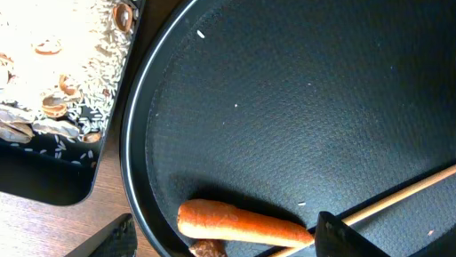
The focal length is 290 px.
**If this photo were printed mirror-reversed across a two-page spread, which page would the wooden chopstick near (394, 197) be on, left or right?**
left

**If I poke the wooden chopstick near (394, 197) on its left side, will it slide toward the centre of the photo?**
no

